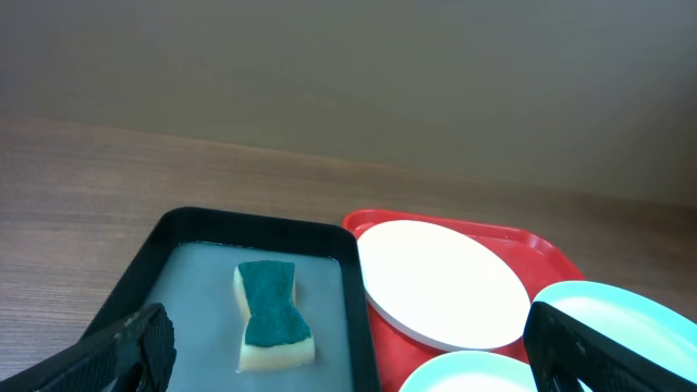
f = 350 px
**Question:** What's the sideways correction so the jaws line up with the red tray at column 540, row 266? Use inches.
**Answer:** Right by 9.9 inches.

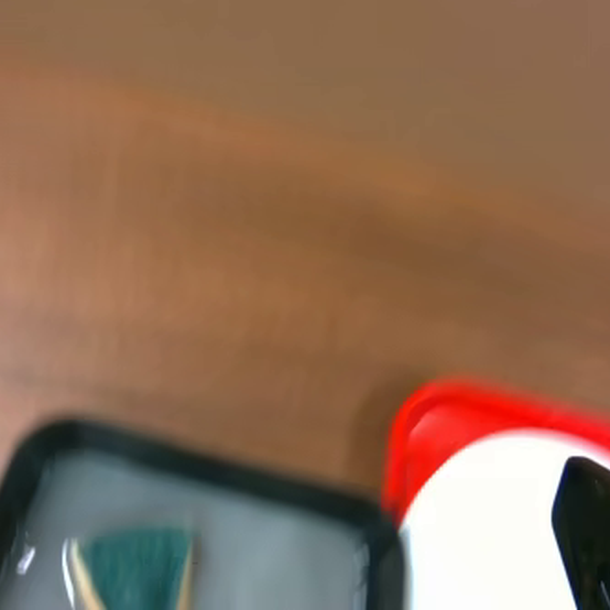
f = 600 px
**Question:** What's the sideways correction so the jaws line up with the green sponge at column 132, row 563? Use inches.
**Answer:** Left by 2.2 inches.

